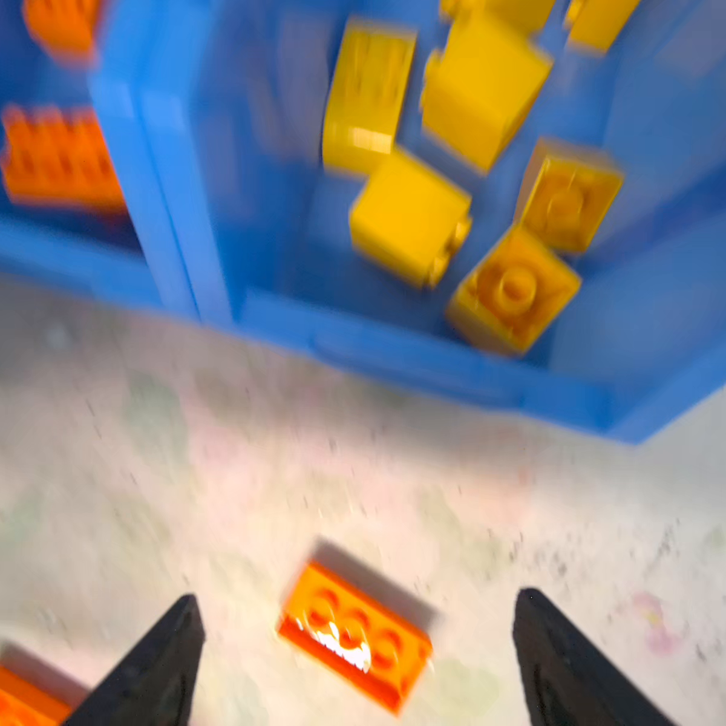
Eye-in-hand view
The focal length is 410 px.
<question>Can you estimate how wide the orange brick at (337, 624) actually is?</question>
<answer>Somewhere near 3.4 centimeters.</answer>
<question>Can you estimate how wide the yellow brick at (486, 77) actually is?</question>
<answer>Somewhere near 4.7 centimeters.</answer>
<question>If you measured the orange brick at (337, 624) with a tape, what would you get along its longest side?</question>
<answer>Around 6.5 centimeters, longest side.</answer>
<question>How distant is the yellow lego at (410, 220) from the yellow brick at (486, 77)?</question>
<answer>That's roughly 6.5 centimeters.</answer>
